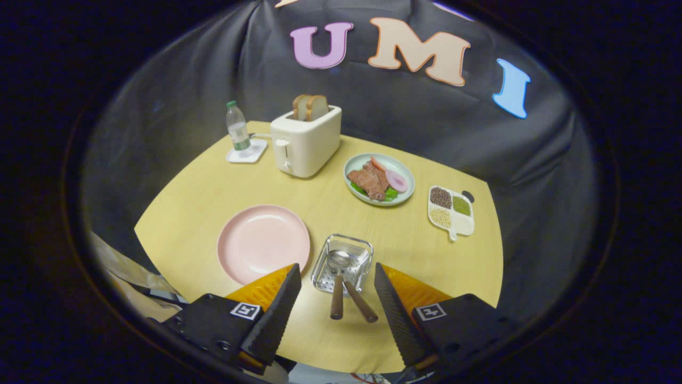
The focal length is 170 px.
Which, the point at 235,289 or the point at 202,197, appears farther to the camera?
the point at 202,197

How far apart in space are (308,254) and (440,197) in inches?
14.70

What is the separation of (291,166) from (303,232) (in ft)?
0.66

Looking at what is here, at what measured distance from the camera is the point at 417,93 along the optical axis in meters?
0.46

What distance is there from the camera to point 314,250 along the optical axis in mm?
333

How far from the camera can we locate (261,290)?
0.09m

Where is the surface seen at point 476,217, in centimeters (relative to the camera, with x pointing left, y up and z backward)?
(-39.1, -6.5, -41.2)

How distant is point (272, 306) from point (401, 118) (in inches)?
27.24

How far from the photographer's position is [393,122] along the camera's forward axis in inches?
23.31

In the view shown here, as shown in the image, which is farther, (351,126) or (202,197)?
(351,126)

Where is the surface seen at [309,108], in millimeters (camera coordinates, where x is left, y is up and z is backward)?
(89, 259, -373)

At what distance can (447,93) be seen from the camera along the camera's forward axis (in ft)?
1.35

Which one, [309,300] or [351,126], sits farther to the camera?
[351,126]

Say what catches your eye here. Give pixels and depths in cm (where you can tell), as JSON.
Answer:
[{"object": "wire cutlery holder", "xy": [342, 262]}, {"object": "pink plate", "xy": [263, 244], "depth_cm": 32.4}, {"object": "yellow round table", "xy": [212, 187], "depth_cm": 41.1}]

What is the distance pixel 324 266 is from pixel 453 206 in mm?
369

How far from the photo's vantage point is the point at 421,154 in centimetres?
64.8

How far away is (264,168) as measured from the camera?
47.9cm

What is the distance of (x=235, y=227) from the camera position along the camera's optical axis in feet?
1.07
